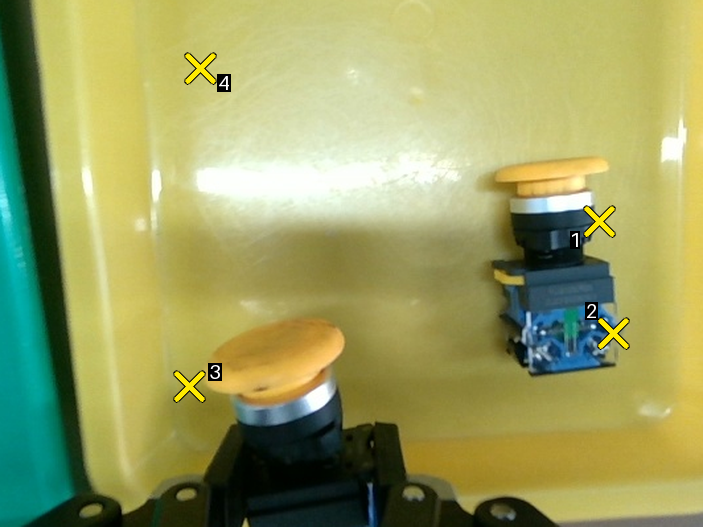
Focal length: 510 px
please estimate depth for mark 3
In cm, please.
21.3 cm
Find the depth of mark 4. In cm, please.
20.1 cm
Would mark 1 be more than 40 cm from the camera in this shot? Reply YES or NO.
NO
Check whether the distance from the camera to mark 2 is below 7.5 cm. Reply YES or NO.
NO
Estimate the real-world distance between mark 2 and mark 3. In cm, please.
16.8 cm
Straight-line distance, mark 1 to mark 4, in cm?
17.3 cm
